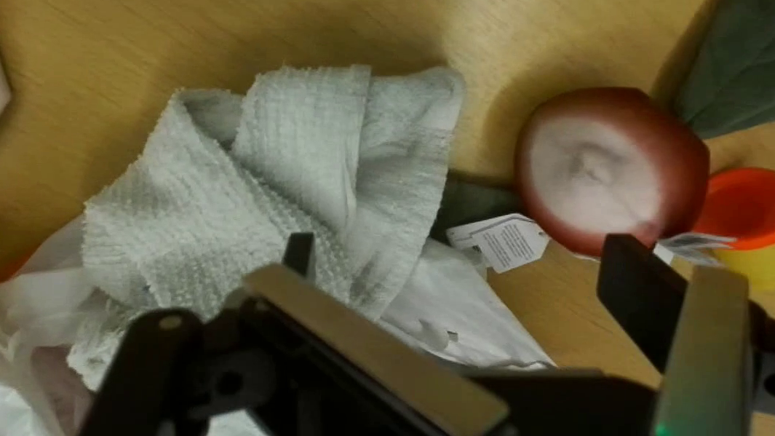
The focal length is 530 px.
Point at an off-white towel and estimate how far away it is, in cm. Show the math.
Pixel: (313, 156)
Edge pixels: (82, 253), (446, 164)
Span in pixels = √((446 - 82)² + (253 - 164)²) = 375 px
True span ≈ 17.4 cm
Distance = focal length · true span / span in pixels = 530 · 17.4 / 375 = 24.6 cm
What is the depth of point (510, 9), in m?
0.254
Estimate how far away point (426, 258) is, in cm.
26.5
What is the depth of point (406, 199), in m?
0.250
